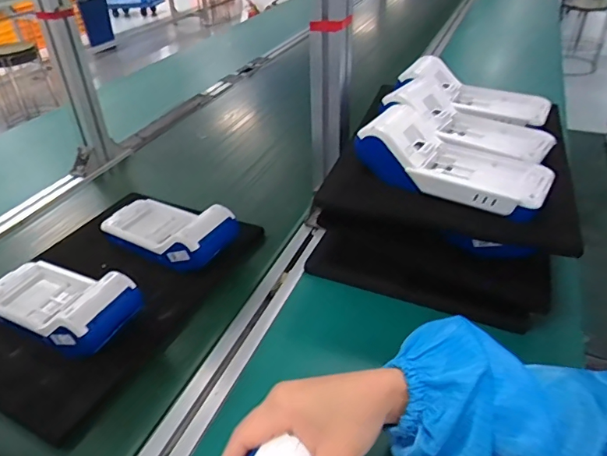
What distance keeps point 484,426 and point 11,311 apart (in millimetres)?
479

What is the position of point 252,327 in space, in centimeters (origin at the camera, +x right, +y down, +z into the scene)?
(-6.0, 11.4, 53.1)

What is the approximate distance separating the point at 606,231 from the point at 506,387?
1.583 ft

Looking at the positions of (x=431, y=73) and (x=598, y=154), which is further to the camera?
(x=598, y=154)

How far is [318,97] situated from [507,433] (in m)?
0.417

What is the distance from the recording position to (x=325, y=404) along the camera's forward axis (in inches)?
12.45

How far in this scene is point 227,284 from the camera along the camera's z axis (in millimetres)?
581

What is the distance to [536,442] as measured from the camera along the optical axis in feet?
1.044

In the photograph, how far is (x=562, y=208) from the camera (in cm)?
45.1

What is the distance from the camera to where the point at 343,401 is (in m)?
0.318

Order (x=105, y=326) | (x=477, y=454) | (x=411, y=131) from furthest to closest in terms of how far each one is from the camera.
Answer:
(x=411, y=131), (x=105, y=326), (x=477, y=454)

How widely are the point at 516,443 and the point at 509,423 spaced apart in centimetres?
1.3

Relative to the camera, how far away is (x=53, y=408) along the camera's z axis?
0.425m

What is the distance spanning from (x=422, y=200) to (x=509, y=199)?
8.0 cm

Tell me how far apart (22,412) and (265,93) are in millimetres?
1106

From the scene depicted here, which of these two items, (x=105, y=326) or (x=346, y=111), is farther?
(x=346, y=111)

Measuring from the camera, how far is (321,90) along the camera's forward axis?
1.886 feet

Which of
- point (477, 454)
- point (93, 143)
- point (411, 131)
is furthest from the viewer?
point (93, 143)

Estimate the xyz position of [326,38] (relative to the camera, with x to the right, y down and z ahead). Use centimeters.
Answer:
(2.6, -21.8, 53.3)

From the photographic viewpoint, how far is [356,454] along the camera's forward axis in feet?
0.991

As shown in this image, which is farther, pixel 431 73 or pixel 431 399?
pixel 431 73

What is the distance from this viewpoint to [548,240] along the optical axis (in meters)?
0.434

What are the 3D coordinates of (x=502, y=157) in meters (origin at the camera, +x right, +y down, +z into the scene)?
(0.213, -0.076, 0.510)
